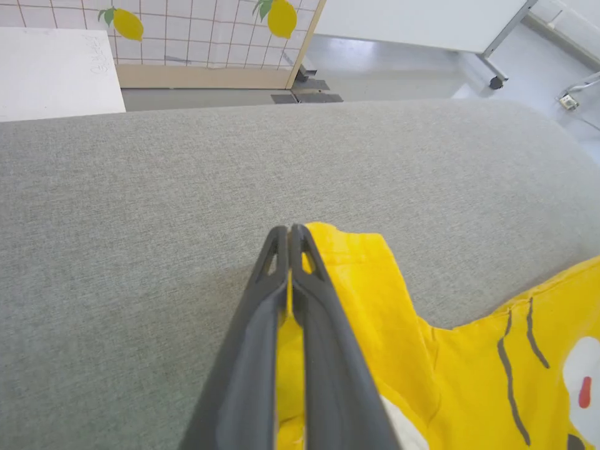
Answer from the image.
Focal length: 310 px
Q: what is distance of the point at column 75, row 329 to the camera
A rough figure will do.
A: Looks like 0.14 m.
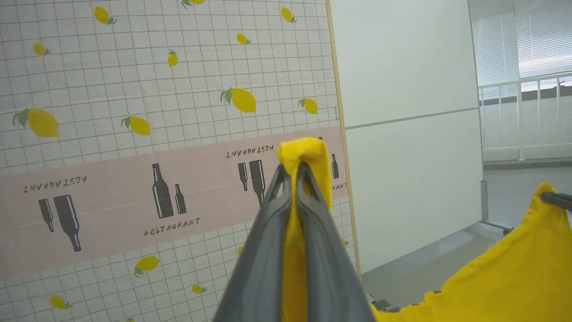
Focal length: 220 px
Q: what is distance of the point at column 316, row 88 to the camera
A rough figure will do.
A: Looks like 0.83 m.
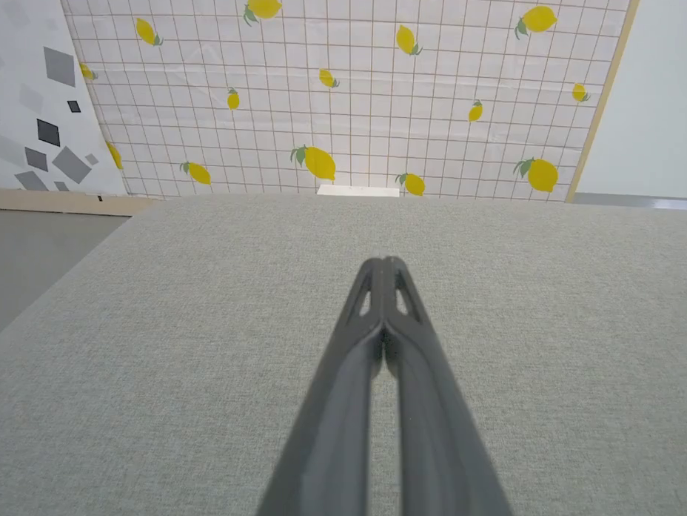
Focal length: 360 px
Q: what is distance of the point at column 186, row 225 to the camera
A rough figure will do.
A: Looks like 0.43 m.
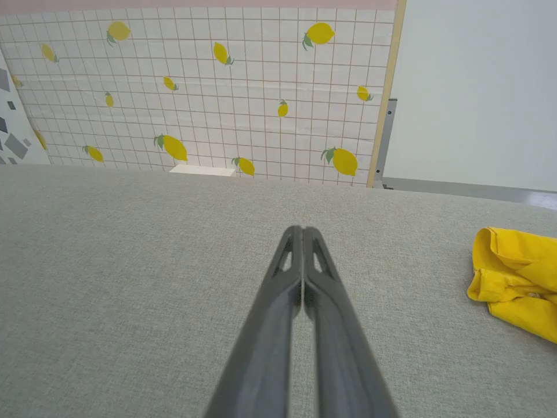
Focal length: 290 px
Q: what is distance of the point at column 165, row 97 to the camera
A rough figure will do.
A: Looks like 0.92 m.
